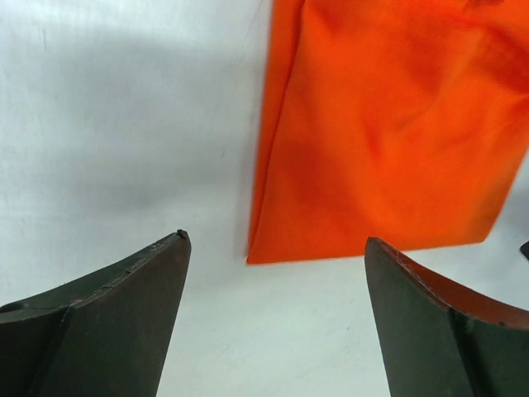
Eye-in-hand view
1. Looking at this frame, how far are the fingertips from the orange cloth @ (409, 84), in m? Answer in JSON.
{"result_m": 0.147}
